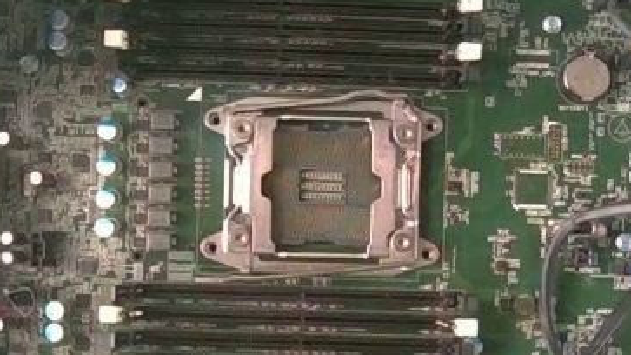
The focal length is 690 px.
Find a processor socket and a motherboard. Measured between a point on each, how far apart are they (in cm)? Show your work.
Processor socket: at (322, 178), depth ≈ 30.0 cm
Motherboard: at (272, 199), depth ≈ 29.9 cm
Gap in the image plane ≈ 2.4 cm
Depth gap = 30.0 − 29.9 = 0.1 cm
Total distance = √(gap in the image plane² + depth gap²) = √(2.4² + 0.1²) = 2.4 cm
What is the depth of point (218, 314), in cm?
30.0
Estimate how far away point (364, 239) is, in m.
0.30
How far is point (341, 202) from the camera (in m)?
0.30
